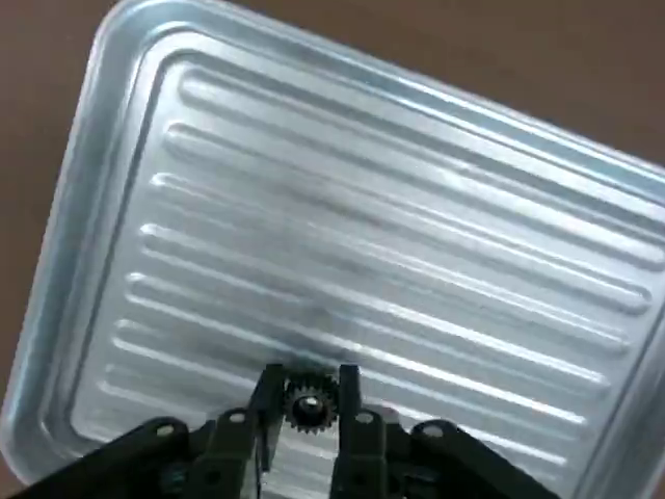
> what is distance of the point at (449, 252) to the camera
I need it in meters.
0.160
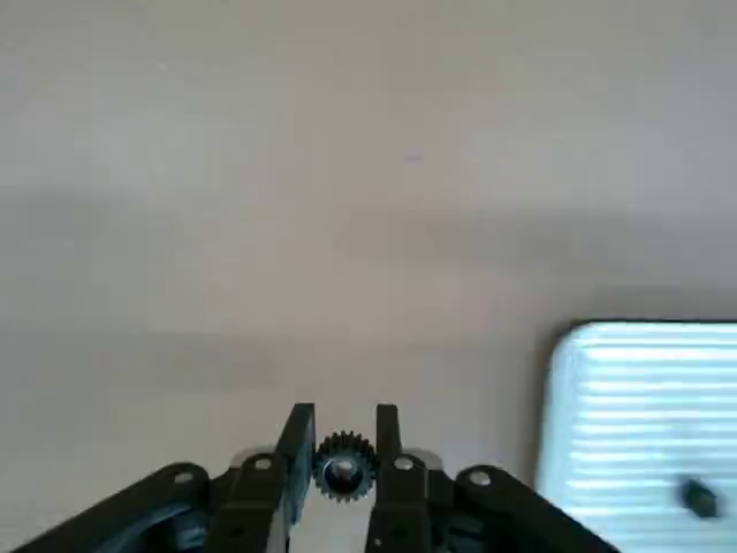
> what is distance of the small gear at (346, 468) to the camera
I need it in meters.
0.140
